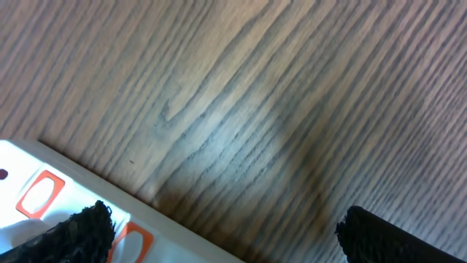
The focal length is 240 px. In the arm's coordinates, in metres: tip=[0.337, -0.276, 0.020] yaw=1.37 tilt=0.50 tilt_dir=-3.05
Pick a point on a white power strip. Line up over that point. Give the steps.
White power strip: pixel (49, 187)
Where the gripper would land: (239, 200)
Offset right in the image ≈ -0.092 m
Offset up in the image ≈ 0.007 m
Image right, in the arm's axes = (cos(yaw), sin(yaw)) = (cos(1.37), sin(1.37)) = (0.199, 0.980)
Image up, in the arm's axes = (-sin(yaw), cos(yaw)) = (-0.980, 0.199)
Move = offset right × image right + offset up × image up = -0.092 × (0.199, 0.980) + 0.007 × (-0.980, 0.199) = (-0.025, -0.089) m
Target = tip + move = (0.337, -0.276) + (-0.025, -0.089) = (0.312, -0.365) m
Length of the move = √((-0.025)² + (-0.089)²) = 0.092 m
Lined up to begin with (within 0.02 m)? 0.092 ≥ 0.02, so no
